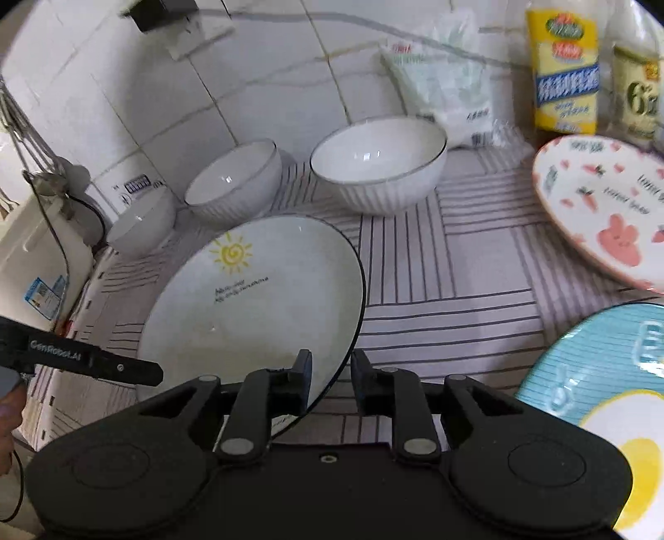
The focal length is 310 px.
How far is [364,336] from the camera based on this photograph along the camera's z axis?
19.9 centimetres

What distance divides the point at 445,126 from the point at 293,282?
21.2 cm

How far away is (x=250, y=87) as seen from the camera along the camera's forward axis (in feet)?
0.979

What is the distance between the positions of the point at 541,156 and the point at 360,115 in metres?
0.207

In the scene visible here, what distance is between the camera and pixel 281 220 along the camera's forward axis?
25.2 cm

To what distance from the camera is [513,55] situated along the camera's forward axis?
218mm

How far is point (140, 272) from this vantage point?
1.194 feet

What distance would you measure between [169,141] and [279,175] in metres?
0.201

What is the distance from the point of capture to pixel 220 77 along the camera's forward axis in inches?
11.34

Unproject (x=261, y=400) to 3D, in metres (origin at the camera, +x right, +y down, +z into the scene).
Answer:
(-0.017, 0.030, 0.076)

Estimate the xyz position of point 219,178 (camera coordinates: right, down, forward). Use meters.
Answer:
(-0.130, -0.132, 0.342)

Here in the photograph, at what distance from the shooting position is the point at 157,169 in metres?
0.398

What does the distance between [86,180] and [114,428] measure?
1.886 ft

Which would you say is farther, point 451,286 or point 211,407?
point 451,286

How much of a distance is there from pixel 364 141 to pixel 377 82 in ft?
0.288

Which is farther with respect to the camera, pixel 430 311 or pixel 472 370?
pixel 430 311

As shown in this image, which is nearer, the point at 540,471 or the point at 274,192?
the point at 540,471

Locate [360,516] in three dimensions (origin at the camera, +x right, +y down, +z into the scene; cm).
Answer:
(0.5, 3.7, 4.0)

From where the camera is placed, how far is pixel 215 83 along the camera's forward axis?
11.55 inches

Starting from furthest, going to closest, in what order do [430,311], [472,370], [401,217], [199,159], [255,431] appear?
[199,159]
[401,217]
[430,311]
[472,370]
[255,431]

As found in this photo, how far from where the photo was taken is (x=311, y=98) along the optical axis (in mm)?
307

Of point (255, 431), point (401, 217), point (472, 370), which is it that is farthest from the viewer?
point (401, 217)

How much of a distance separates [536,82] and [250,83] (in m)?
0.309
